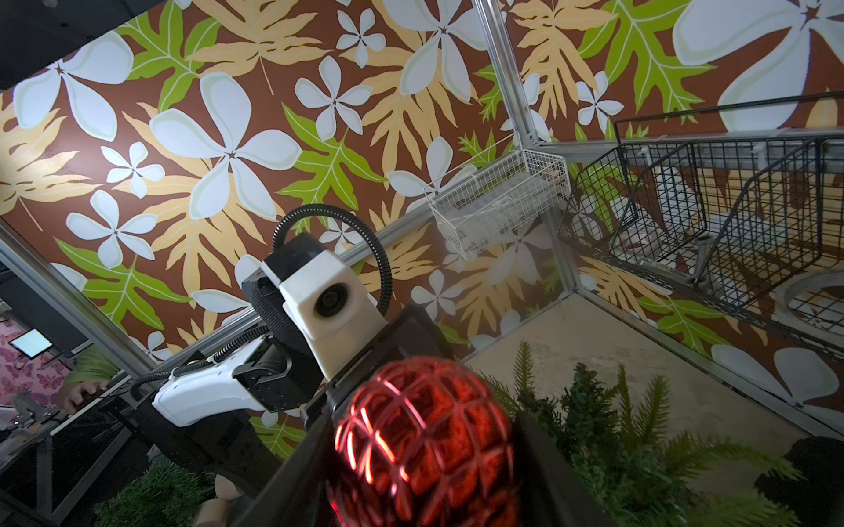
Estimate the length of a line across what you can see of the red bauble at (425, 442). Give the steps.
Physical size ≈ 4.5 cm
Endpoints: (334, 442), (509, 442)
Apparent size = 509 − 334 = 175 px
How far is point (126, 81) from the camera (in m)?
0.526
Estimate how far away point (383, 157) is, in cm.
66.8
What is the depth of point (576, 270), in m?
0.855
